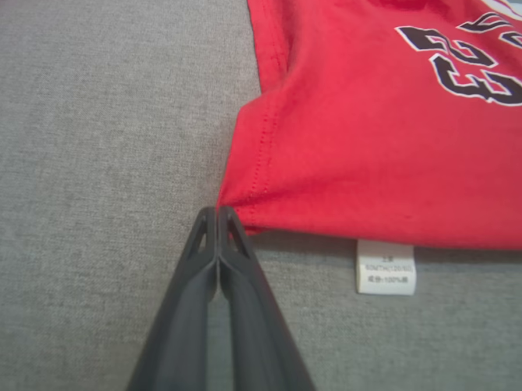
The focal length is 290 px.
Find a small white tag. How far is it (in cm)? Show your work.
Location: (387, 272)
Opposite edges: (385, 294), (387, 243)
Size in pixels = sqrt((387 - 385)^2 + (294 - 243)^2) = 51 px
Physical size ≈ 2.3 cm
Depth = focal length * physical size / size in pixels = 290 * 2.3 / 51 = 13.1 cm
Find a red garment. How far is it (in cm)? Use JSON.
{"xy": [415, 135], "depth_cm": 16.0}
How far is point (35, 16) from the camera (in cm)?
18.9
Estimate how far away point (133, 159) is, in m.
0.133
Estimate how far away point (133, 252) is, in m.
0.114
